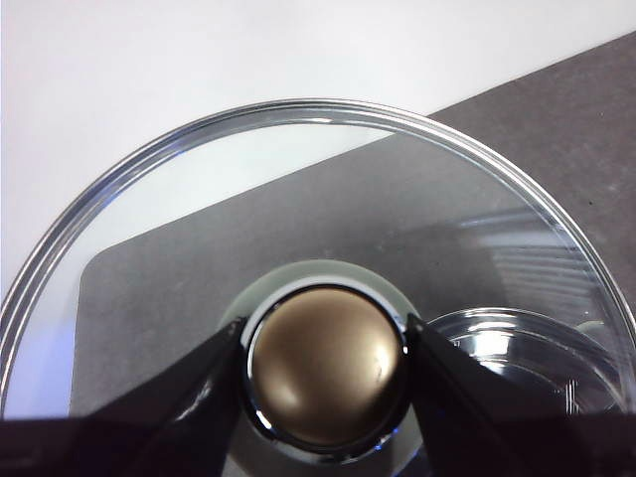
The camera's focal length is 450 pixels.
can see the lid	YES.
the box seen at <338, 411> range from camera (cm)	Box not visible.
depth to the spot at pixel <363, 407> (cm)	10.5
